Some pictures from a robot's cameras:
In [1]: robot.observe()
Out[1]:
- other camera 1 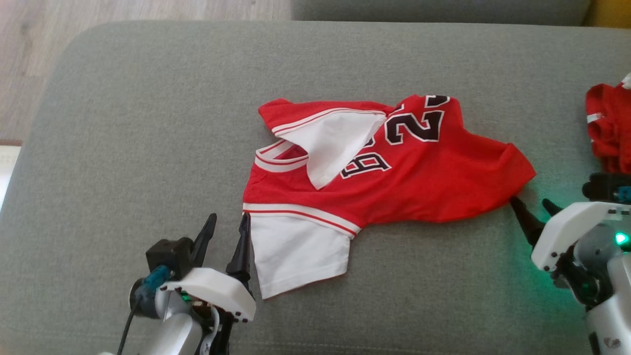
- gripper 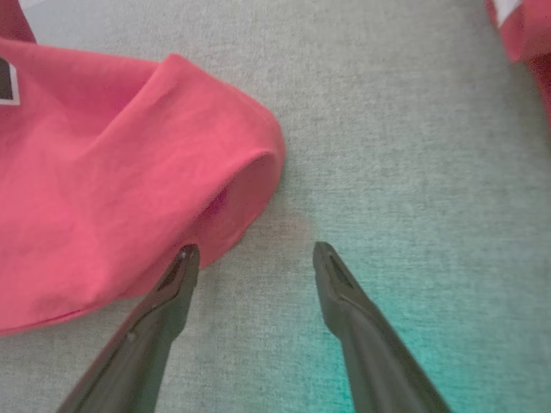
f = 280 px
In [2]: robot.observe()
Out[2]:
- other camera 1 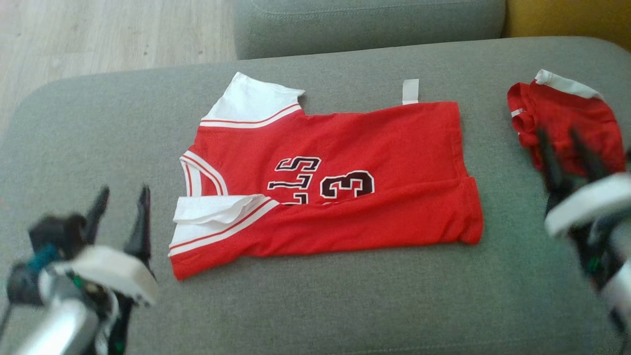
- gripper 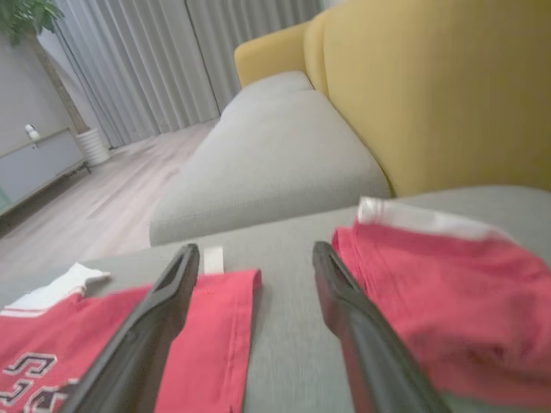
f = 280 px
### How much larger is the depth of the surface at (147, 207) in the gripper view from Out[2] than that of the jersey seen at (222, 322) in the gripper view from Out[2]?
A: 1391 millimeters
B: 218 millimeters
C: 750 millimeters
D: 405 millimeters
A

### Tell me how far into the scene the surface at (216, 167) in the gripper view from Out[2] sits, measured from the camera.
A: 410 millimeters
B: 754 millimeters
B

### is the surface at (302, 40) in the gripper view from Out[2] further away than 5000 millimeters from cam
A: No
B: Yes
A

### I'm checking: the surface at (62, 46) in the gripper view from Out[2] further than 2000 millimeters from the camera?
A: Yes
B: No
A

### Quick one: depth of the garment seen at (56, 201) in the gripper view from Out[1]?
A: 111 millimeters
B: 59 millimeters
A

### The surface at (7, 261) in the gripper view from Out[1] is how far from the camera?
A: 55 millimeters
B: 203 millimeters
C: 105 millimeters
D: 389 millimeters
C

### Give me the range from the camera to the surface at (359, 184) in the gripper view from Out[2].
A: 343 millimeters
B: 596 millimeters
B

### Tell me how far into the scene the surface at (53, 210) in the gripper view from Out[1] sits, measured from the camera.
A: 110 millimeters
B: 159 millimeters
A

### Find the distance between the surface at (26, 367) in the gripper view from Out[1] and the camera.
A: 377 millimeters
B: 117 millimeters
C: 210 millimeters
B

